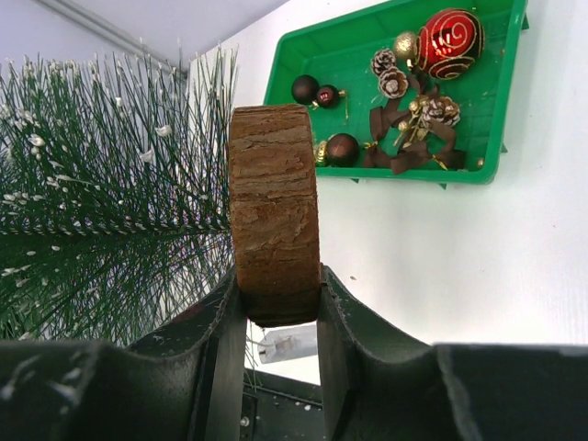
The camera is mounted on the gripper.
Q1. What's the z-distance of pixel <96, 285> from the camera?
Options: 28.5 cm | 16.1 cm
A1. 16.1 cm

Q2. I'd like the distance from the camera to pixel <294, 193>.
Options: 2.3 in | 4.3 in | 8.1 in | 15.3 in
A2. 4.3 in

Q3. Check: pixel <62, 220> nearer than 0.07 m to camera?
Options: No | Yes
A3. No

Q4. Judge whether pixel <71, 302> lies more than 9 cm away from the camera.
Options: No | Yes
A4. Yes

